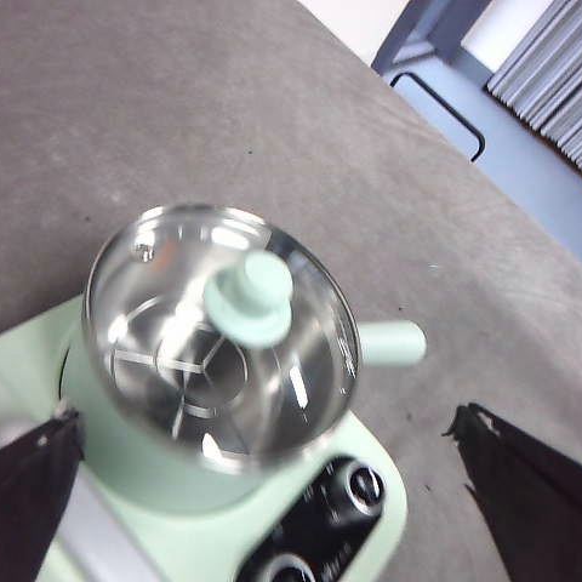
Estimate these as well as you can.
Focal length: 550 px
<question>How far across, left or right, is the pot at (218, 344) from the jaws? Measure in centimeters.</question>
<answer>Left 3.0 centimeters</answer>
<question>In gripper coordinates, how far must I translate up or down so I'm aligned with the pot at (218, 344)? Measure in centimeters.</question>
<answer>Down 6.1 centimeters</answer>
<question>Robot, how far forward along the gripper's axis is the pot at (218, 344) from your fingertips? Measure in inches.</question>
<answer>6.5 inches</answer>
